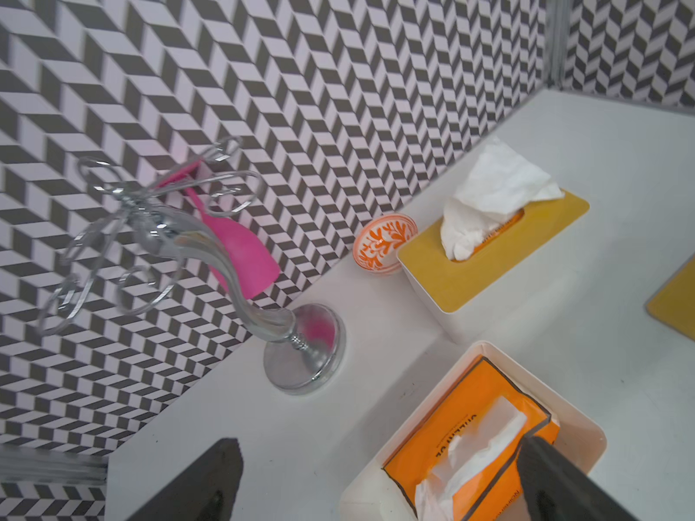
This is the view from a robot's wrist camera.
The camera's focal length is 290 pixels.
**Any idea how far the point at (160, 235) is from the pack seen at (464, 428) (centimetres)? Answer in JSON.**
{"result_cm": 34.2}

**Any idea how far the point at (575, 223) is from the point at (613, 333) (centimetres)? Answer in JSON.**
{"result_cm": 13.0}

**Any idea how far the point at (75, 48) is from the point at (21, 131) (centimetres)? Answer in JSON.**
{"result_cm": 9.5}

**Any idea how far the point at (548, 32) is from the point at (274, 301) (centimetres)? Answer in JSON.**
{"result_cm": 73.6}

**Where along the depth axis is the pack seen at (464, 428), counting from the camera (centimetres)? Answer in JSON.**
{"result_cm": 26.6}

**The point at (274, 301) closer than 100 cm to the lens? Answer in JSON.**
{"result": true}

